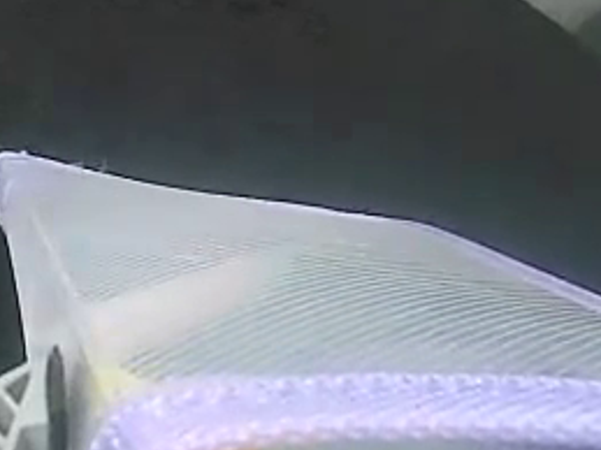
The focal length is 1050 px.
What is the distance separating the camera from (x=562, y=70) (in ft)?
1.310

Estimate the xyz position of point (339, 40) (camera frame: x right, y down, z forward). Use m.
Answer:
(0.013, -0.063, 0.364)

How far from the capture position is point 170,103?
0.325m

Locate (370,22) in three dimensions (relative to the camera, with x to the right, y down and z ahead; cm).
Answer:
(2.4, -7.1, 37.3)

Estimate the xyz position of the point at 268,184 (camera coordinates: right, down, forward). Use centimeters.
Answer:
(-1.0, -1.3, 32.6)

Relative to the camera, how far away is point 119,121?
1.032 feet

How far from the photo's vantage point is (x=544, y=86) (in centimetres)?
39.2

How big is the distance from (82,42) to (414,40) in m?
0.121

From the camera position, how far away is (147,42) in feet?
1.086

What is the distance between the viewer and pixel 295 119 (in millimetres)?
342

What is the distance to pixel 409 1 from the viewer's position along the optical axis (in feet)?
1.260

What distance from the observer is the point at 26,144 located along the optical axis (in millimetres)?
299

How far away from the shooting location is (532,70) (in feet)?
1.291
